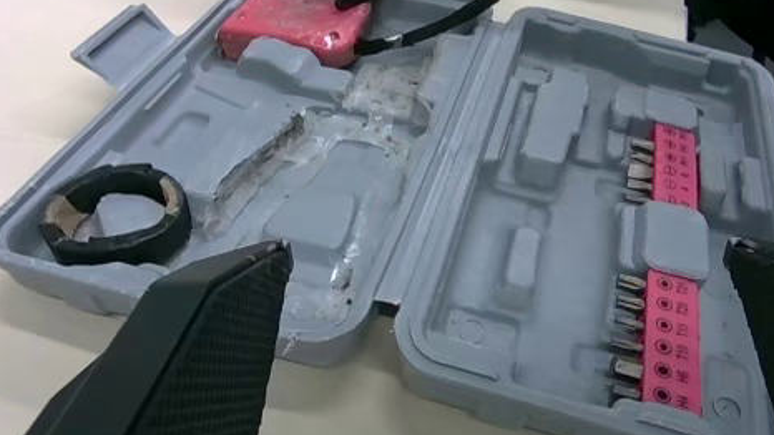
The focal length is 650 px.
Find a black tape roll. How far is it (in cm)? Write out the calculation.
Pixel: (150, 244)
Endpoints: (44, 215), (190, 215)
Size in pixels = 190 - 44 = 146 px
Physical size ≈ 4.5 cm
Distance from the camera = focal length × physical size / size in pixels = 650 × 4.5 / 146 = 20.0 cm
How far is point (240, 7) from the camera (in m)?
0.297
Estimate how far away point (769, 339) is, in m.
0.087
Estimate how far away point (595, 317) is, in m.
0.198
